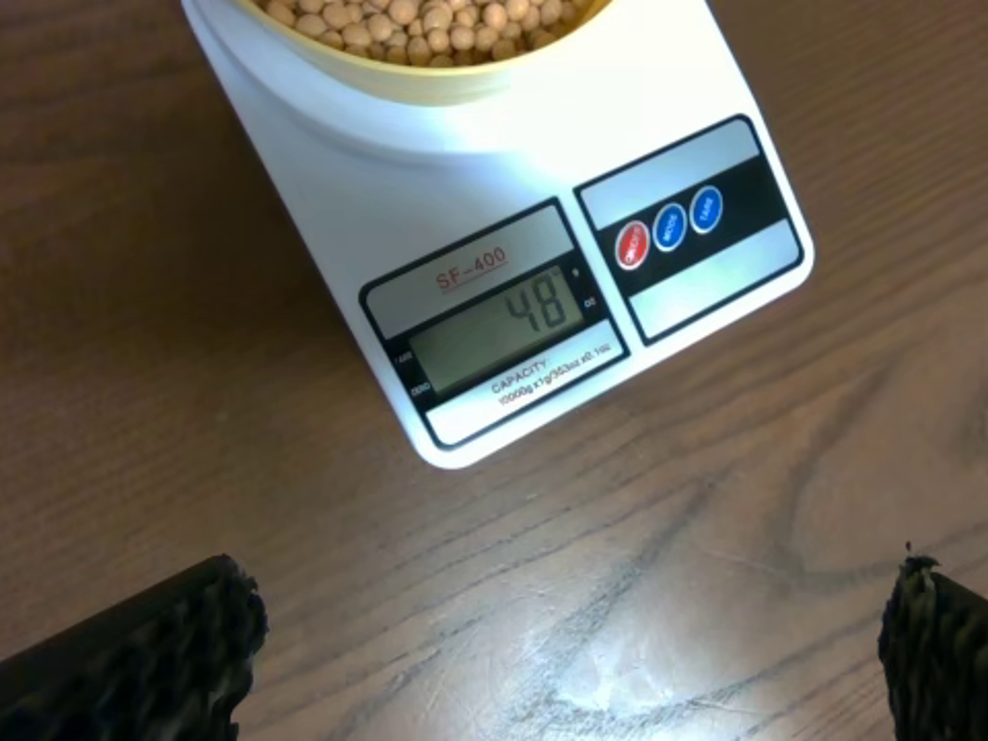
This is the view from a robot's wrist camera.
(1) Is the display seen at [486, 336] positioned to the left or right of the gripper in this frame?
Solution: left
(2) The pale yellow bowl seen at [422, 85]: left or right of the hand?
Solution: left
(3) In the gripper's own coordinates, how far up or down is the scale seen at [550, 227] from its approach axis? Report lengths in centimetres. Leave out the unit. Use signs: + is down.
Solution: -2.1
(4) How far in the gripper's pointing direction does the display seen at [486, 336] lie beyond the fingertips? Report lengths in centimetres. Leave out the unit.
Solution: 11.7
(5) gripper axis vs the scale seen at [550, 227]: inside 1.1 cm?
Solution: No
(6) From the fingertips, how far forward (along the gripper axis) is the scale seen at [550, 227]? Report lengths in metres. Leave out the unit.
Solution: 0.135
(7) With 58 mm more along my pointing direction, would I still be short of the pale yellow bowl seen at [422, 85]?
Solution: Yes
